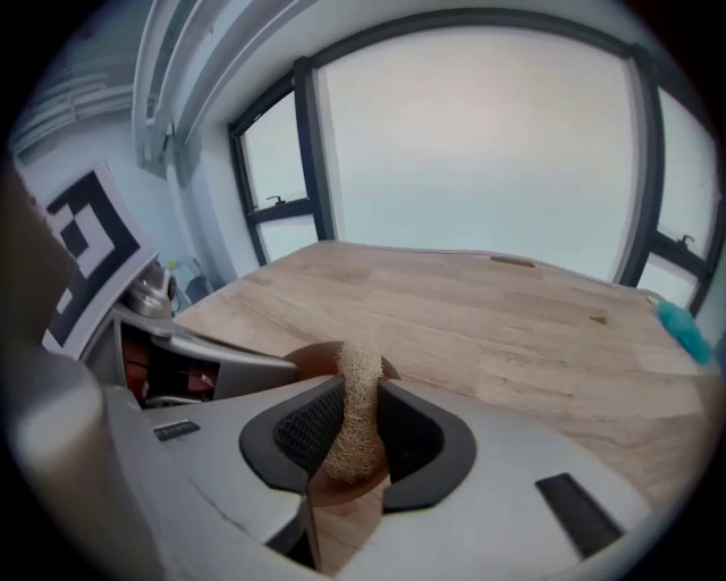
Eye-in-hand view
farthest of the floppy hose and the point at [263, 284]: not found
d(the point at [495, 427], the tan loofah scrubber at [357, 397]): 7.6 centimetres
